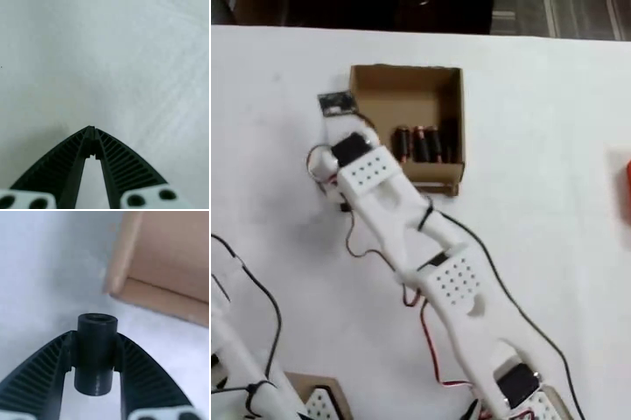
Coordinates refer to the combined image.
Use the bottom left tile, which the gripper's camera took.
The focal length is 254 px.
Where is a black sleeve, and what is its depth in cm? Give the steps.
Pixel: (95, 355)
Endpoints: (93, 395), (98, 313)
Apparent size = sqrt((98 - 93)^2 + (395 - 313)^2) = 82 px
True size ≈ 4.1 cm
Depth = focal length * true size / apparent size = 254 * 4.1 / 82 = 12.7 cm
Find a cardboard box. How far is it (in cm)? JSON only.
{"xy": [188, 254], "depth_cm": 12.4}
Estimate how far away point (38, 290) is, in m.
0.14
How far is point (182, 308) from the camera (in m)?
0.10
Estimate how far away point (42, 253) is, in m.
0.13
